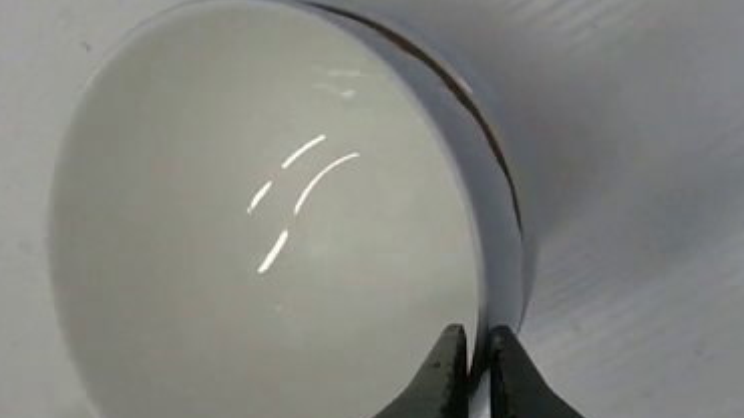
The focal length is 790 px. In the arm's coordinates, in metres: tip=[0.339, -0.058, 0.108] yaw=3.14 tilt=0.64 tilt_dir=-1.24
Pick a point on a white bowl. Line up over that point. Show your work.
White bowl: pixel (286, 195)
Where the gripper would land: (562, 207)
Error right in the picture ≈ -0.073 m
Error up in the picture ≈ 0.007 m
Picture right, in the arm's axes = (cos(yaw), sin(yaw)) = (cos(3.14), sin(3.14)) = (-1.000, 0.002)
Picture up, in the arm's axes = (-sin(yaw), cos(yaw)) = (-0.002, -1.000)
Move = error right · picture right + error up · picture up = -0.073 · (-1.000, 0.002) + 0.007 · (-0.002, -1.000) = (0.073, -0.007) m
New position = tip + move = (0.339, -0.058) + (0.073, -0.007) = (0.412, -0.065) m
Length of the move = √(0.073² + (-0.007)²) = 0.073 m
Lined up already (within 0.02 m)? 0.073 ≥ 0.02, so no
